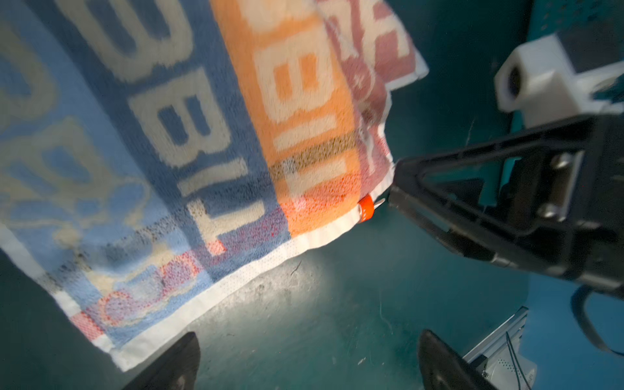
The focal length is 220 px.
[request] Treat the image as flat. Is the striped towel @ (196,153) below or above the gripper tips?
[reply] The striped towel @ (196,153) appears above the gripper tips in the image.
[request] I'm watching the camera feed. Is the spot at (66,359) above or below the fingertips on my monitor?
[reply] The spot at (66,359) appears below the fingertips in the image.
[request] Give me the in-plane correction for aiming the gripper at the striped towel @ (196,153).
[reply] The sideways and vertical offset from the gripper's axis to the striped towel @ (196,153) is 5.9 centimetres to the left and 5.7 centimetres up.
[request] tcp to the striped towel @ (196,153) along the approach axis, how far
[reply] The fingertips would draw level with the striped towel @ (196,153) after a forward move of 5.4 centimetres.
